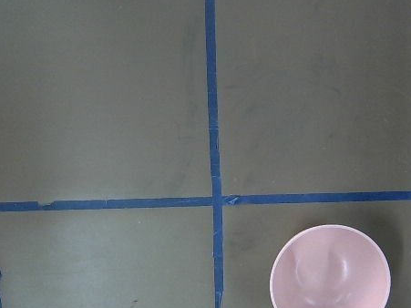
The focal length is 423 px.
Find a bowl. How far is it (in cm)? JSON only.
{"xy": [329, 281], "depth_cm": 46.8}
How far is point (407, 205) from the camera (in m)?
0.461
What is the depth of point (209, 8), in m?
0.425
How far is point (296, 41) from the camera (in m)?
0.432
